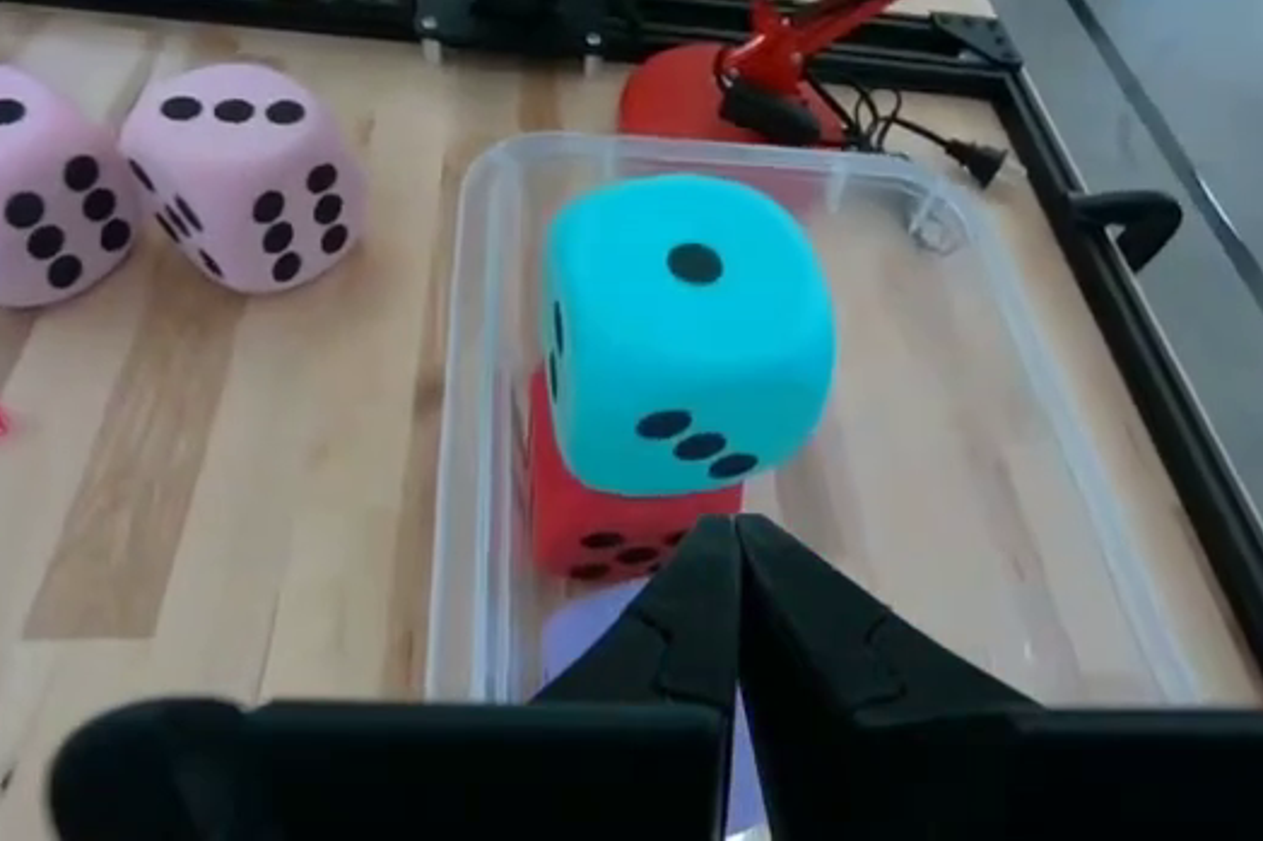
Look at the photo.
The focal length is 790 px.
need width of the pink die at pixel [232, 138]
~9.5 cm
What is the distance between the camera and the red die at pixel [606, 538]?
~28.7 cm
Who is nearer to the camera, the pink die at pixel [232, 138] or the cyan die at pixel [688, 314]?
the cyan die
